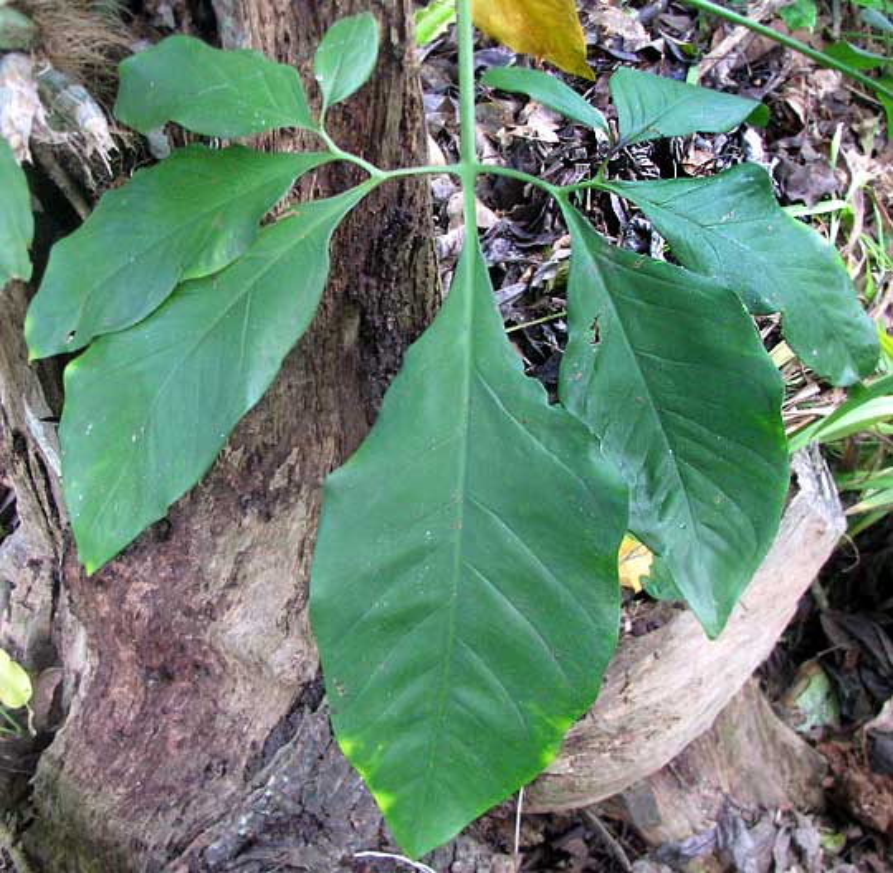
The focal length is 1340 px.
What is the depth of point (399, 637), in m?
0.456
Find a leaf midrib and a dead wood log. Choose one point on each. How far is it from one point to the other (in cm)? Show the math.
Leaf midrib: pixel (462, 521), depth ~ 45.5 cm
Dead wood log: pixel (692, 665), depth ~ 71.5 cm
Gap across the image ~ 15.6 cm
Depth gap = 71.5 - 45.5 = 26.0 cm
Straight-line distance = sqrt(gap across the image**2 + depth gap**2) = sqrt(15.6**2 + 26.0**2) = 30.3 cm
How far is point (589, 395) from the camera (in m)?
0.481
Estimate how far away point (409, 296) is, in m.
0.540
